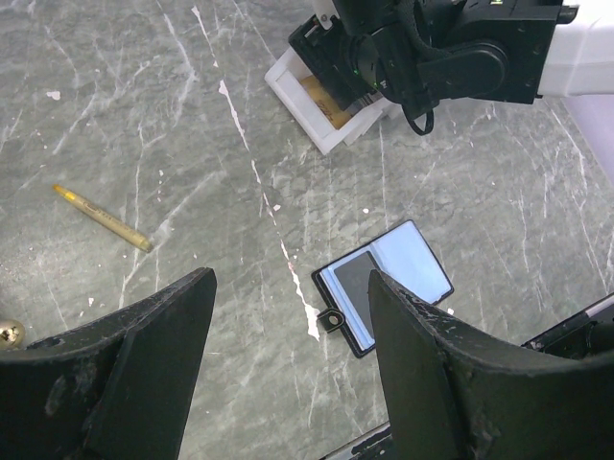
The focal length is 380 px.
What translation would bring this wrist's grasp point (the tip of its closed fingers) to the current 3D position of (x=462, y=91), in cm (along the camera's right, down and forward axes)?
(10.8, -11.7, 11.0)

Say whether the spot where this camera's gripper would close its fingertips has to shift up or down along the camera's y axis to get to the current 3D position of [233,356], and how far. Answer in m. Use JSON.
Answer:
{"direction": "down", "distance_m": 0.101}

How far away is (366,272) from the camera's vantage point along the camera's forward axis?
42.2cm

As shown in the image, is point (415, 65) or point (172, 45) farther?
point (172, 45)

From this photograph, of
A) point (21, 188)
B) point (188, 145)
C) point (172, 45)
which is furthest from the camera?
point (172, 45)

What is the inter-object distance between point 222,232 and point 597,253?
1.853ft

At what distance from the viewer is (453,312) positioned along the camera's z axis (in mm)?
455

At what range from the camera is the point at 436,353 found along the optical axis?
73 millimetres

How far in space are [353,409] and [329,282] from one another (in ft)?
0.432

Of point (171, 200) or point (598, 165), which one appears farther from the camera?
point (598, 165)

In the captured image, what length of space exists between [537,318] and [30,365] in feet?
1.868

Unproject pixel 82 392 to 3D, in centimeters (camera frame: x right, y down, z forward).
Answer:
(-3.8, 2.7, 6.3)

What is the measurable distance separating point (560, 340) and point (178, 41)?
0.616 metres

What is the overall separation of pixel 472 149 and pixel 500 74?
0.345m

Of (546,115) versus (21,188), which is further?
(546,115)

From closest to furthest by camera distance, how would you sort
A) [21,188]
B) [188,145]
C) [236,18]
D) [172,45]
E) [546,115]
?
1. [21,188]
2. [188,145]
3. [172,45]
4. [236,18]
5. [546,115]

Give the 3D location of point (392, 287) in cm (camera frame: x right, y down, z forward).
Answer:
(2.8, 1.7, 11.9)

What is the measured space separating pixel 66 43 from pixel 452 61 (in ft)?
1.341

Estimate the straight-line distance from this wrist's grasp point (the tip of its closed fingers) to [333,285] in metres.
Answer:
0.262

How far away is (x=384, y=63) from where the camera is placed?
11.25 inches

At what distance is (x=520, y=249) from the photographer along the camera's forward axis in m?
0.524

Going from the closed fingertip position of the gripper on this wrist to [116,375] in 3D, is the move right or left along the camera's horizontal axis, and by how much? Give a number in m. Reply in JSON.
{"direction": "left", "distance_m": 0.039}

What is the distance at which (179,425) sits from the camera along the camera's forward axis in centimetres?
11.1

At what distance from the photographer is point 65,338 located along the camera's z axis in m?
0.080

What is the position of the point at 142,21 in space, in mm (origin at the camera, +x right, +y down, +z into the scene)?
(-198, -256, 450)

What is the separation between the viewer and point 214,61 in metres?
0.464

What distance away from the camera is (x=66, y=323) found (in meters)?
0.327
